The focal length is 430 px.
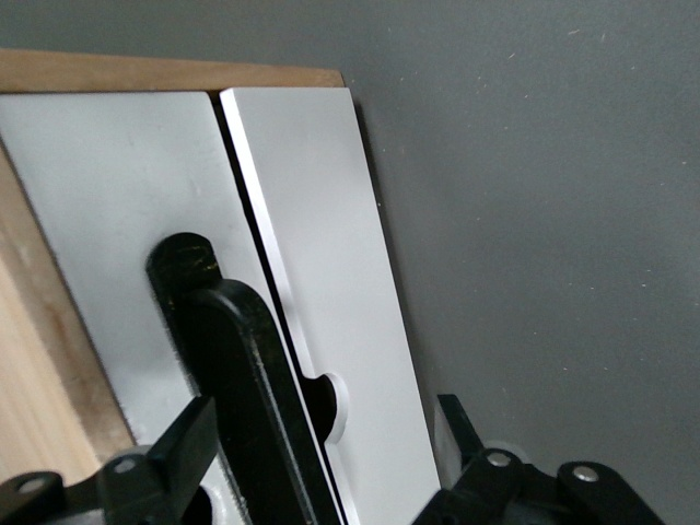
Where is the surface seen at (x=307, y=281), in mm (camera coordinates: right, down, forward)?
(-21, 7, 199)

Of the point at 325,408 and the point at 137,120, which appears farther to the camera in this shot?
the point at 325,408

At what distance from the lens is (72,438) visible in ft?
0.418

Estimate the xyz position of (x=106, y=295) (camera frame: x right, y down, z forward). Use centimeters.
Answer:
(-7.8, 0.9, 13.2)

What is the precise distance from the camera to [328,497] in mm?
175

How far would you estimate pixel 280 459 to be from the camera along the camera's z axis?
15.7cm

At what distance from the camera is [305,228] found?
0.661ft

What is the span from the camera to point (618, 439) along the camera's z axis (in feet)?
0.854

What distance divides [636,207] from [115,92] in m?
0.238

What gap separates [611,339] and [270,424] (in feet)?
0.660

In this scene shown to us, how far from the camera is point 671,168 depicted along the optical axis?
7.99 inches

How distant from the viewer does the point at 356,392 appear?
225 millimetres

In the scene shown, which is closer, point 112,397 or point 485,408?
point 112,397

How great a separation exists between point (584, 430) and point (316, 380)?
0.609 ft

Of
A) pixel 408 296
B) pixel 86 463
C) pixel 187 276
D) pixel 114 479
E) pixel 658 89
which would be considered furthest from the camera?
pixel 408 296

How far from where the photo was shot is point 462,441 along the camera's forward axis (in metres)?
0.120

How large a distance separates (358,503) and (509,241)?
16.9 cm

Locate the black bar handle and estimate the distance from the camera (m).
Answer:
[246, 361], 0.145 m
